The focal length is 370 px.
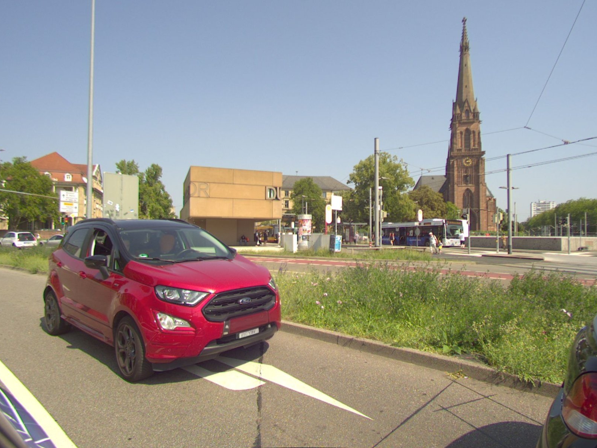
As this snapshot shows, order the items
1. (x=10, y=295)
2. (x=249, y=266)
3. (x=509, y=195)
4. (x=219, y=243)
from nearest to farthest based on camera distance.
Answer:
(x=249, y=266)
(x=219, y=243)
(x=10, y=295)
(x=509, y=195)

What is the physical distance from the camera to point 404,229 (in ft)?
153

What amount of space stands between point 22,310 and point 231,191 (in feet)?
98.3

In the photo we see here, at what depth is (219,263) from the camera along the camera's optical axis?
411 centimetres

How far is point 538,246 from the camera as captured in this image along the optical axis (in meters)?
37.8

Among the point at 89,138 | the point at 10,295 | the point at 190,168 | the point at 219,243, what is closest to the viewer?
the point at 219,243

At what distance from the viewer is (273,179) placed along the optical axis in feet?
125

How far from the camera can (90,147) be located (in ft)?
46.0

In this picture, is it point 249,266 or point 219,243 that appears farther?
point 219,243

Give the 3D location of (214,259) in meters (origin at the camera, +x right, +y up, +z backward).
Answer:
(-0.98, -0.40, -4.36)

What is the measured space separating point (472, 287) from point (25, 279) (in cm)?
1299

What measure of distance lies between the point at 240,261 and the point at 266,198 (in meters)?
33.6

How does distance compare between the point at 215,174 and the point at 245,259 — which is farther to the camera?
the point at 215,174

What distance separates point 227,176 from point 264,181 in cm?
377

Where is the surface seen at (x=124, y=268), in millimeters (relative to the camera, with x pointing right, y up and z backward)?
(-1810, -445, -3904)

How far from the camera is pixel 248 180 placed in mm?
37245

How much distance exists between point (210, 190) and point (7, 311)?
29.5m

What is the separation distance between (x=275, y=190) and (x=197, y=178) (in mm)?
7810

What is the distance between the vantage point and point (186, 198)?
40.3 meters

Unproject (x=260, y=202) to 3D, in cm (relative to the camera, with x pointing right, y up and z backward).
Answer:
(-390, 214, -3762)

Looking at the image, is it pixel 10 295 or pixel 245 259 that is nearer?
pixel 245 259

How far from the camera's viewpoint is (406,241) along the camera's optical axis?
139 feet

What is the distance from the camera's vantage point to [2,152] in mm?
51814
